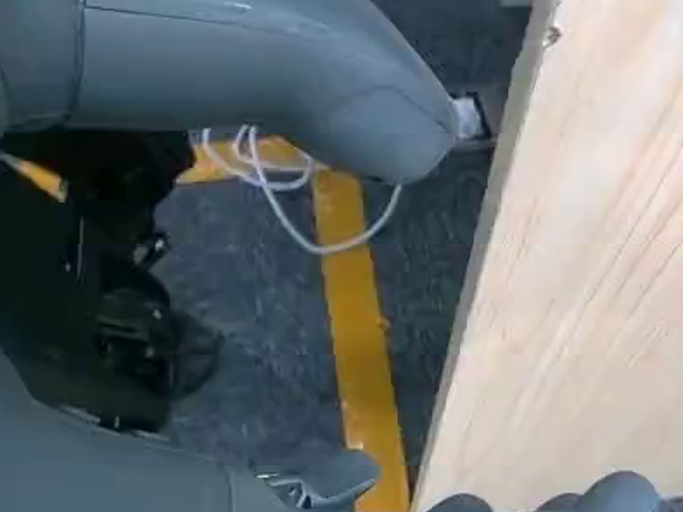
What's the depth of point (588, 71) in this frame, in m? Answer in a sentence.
The estimated depth of point (588, 71) from the camera is 0.212 m.
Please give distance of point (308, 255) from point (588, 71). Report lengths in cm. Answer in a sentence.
A straight line from point (308, 255) to point (588, 71) would be 69.3 cm long.
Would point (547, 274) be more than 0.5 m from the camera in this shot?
No.
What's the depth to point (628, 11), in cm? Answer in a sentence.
The range from the camera to point (628, 11) is 19.5 cm.
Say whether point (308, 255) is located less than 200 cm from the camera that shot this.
Yes.
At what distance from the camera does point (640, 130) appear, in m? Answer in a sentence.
Along the camera's viewing axis, point (640, 130) is 0.238 m out.
